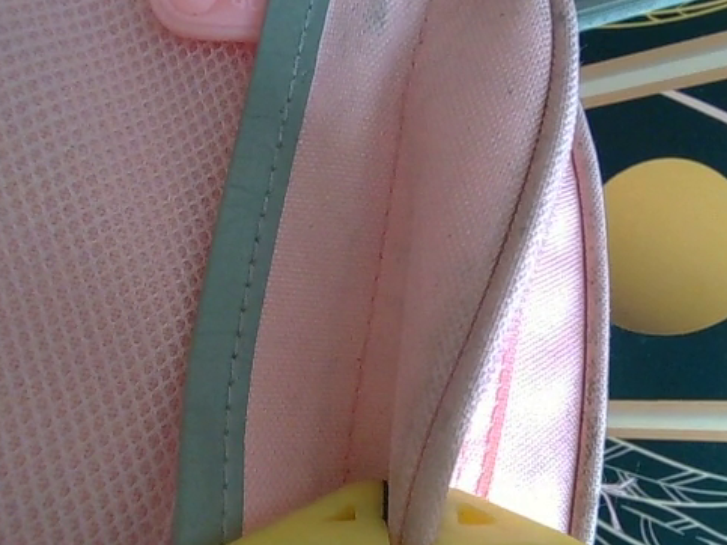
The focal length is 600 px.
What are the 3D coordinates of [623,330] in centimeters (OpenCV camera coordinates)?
(27.4, 6.1, 61.0)

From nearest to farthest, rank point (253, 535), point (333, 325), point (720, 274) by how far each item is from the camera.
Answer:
point (253, 535) → point (333, 325) → point (720, 274)

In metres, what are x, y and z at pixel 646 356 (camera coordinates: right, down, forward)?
(0.295, 0.087, 0.601)

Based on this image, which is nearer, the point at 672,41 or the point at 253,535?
the point at 253,535

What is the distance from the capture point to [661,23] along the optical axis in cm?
57.2

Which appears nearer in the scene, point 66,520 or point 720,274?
point 66,520

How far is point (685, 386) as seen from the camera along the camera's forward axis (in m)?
0.584

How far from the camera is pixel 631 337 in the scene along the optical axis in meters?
0.607

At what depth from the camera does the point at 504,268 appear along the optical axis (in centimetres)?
7.7

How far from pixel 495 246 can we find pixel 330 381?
0.034 meters

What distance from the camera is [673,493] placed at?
1.959ft

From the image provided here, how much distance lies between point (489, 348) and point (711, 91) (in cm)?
60.2

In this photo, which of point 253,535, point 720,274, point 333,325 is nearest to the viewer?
point 253,535

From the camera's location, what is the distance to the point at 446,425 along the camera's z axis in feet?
0.238

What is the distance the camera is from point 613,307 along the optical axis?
61.4 centimetres

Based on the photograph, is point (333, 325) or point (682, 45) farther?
point (682, 45)

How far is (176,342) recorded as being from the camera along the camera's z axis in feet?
0.313

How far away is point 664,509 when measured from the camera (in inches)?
23.71

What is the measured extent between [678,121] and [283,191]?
1.919 feet

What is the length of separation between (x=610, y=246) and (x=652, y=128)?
126mm

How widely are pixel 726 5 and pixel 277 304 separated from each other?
0.621m

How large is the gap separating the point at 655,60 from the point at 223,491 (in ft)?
2.053

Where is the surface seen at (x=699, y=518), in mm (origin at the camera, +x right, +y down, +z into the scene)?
(348, 255, 586)
